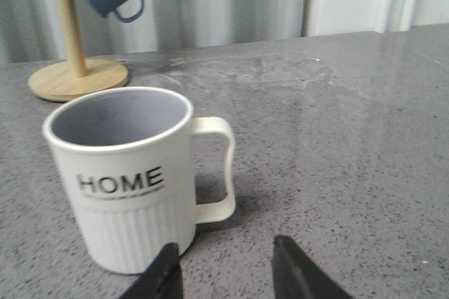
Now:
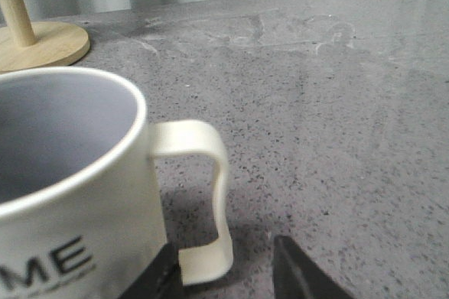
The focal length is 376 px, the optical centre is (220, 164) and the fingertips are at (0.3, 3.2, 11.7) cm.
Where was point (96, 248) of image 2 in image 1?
[166, 176]
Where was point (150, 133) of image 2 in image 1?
[192, 122]
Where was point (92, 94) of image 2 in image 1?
[157, 102]
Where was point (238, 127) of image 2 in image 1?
[241, 137]
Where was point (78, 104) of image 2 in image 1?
[148, 108]
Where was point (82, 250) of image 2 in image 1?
[159, 174]
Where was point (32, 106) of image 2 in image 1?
[119, 109]
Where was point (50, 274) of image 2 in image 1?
[144, 184]
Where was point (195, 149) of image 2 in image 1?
[217, 131]
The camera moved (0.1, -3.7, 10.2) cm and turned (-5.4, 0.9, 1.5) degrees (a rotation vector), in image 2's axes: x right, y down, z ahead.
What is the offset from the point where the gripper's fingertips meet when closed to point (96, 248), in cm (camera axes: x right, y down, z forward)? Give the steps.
In image 1: (166, 176)
Lens distortion: small
Corrected for the turn = (166, 176) rotated by (5.4, -0.9, -1.5) degrees = (160, 142)
Parallax in y = 142 − 248 = -106 px
Pixels from centre = 142 − 164 = -22 px
Depth = (focal length × move down − pixels from centre × move ahead) ÷ parallax = (376 × (-3.7) − (-22) × 10.2) ÷ (-106) = (-1391.2 − (-224.4)) ÷ (-106) = -1166.8 ÷ (-106) = 11.0 cm
Right of the camera = (x − centre x) × depth ÷ focal length = (96 − 220) × 11.0 ÷ 376 = -3.6 cm
Down from the camera = (y − centre y) × depth ÷ focal length = (248 − 164) × 11.0 ÷ 376 = 2.5 cm
Offset = (right, down, depth) − fingertips = (-3.6, 2.5, 11.0) − (0.3, 3.2, 11.7) = (-3.9, -0.7, -0.7) cm
Is that point where the fingertips would close? maybe
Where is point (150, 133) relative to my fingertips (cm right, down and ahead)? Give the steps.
In image 1: (192, 122)
Lens distortion: small
Corrected for the turn = (192, 122) rotated by (5.4, -0.9, -1.5) degrees = (184, 86)
Parallax in y = 86 − 133 = -47 px
Pixels from centre = 86 − 164 = -78 px
Depth = (focal length × move down − pixels from centre × move ahead) ÷ parallax = (376 × (-3.7) − (-78) × 10.2) ÷ (-47) = (-1391.2 − (-795.6)) ÷ (-47) = -595.6 ÷ (-47) = 12.7 cm
Right of the camera = (x − centre x) × depth ÷ focal length = (150 − 220) × 12.7 ÷ 376 = -2.4 cm
Down from the camera = (y − centre y) × depth ÷ focal length = (133 − 164) × 12.7 ÷ 376 = -1.0 cm
Offset = (right, down, depth) − fingertips = (-2.4, -1.0, 12.7) − (0.3, 3.2, 11.7) = (-2.7, -4.2, 1.0) cm
Is that point where the fingertips would close? no
